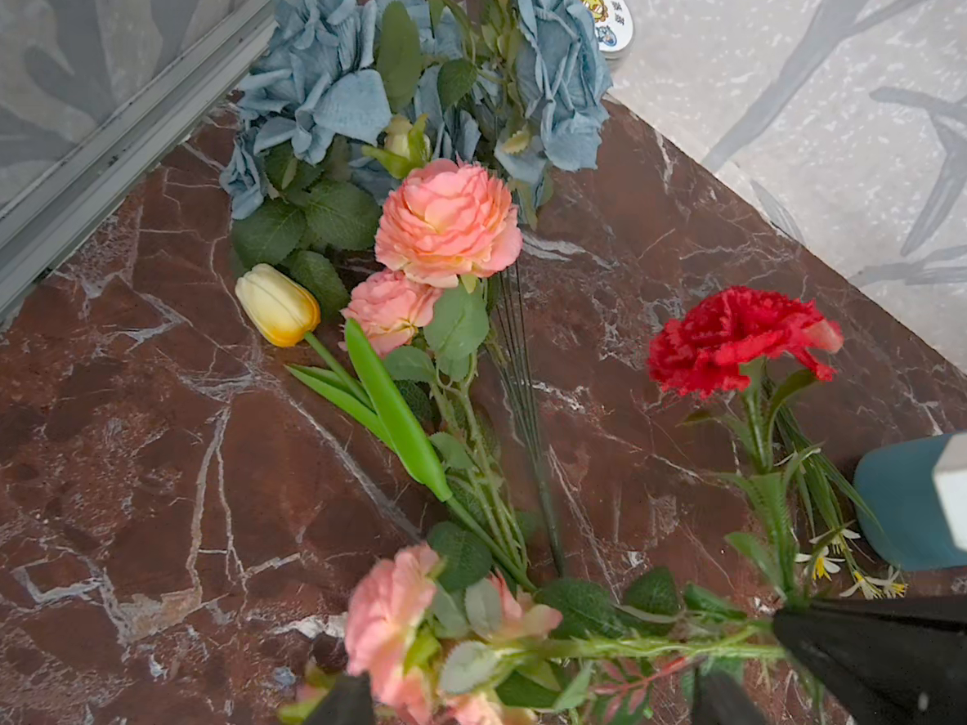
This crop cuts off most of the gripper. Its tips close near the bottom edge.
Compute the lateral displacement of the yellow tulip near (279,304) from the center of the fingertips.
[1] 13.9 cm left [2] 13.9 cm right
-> 1
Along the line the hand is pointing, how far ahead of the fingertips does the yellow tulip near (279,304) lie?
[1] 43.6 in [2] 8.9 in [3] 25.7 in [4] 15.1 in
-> 2
